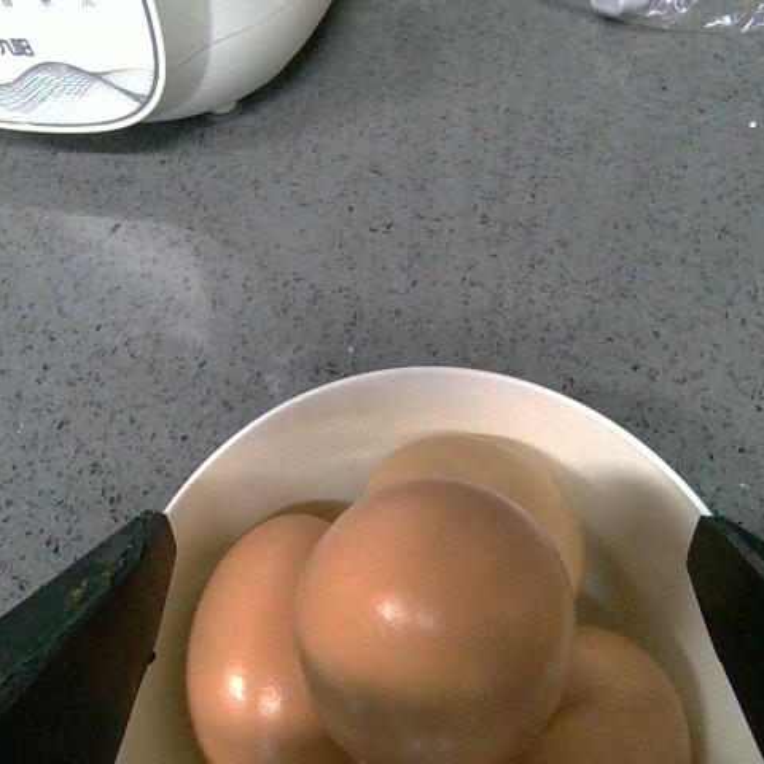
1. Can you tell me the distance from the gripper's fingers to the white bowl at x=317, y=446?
About 51 mm.
